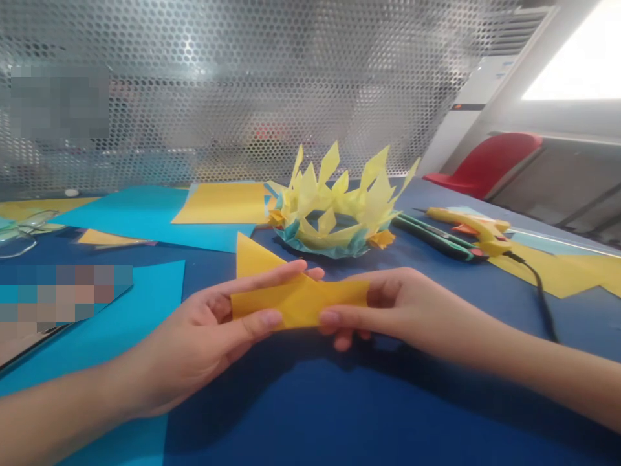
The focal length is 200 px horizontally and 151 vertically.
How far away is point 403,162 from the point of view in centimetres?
60.0

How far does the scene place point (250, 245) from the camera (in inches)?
6.42

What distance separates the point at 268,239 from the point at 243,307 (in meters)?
0.166

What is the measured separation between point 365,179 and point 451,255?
17.2 centimetres

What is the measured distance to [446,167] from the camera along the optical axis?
8.735 ft

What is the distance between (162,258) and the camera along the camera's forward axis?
22.5cm

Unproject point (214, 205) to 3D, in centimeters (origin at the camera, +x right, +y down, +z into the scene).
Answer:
(-17.6, -6.6, 34.3)

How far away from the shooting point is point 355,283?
0.549 feet

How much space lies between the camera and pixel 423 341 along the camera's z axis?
0.467 ft

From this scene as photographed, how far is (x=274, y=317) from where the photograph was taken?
13.7cm

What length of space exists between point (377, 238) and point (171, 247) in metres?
0.272

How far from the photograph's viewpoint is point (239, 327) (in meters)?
0.121

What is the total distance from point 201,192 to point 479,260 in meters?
0.463

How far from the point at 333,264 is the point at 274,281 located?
5.24 inches

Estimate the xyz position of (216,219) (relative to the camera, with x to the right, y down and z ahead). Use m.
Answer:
(-0.154, -0.029, 0.307)

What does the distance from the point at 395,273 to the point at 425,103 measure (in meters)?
0.559

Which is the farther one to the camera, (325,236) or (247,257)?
(325,236)

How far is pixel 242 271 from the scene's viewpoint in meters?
0.154

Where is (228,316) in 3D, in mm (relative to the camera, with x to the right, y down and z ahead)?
(-59, 79, 136)
